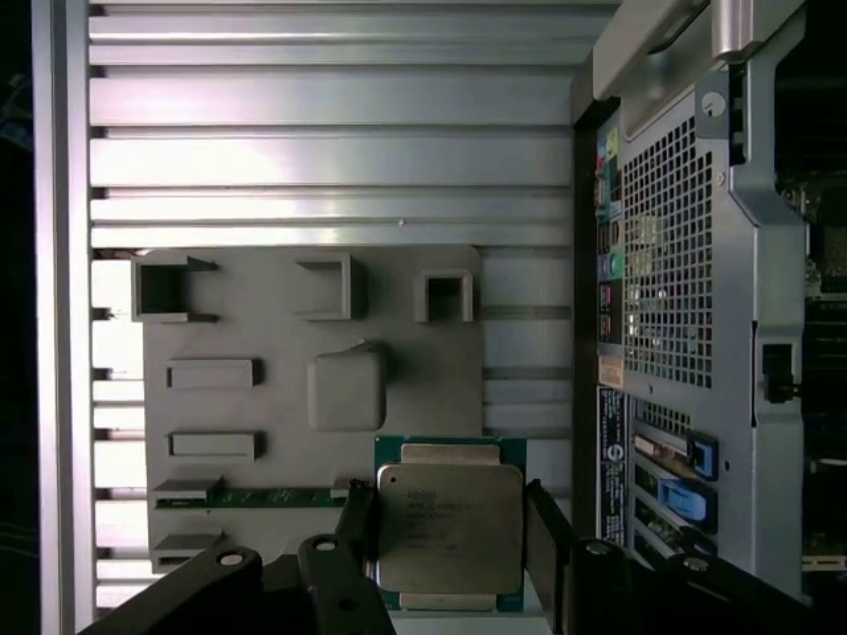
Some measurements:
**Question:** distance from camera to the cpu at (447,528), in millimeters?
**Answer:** about 150 millimeters

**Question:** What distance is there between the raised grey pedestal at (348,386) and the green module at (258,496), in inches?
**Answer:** about 6.7 inches

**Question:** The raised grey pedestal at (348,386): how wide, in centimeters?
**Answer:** about 2.9 centimeters

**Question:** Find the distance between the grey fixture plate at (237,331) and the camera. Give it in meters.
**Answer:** about 0.335 meters

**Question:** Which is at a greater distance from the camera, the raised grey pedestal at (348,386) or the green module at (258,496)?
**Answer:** the green module

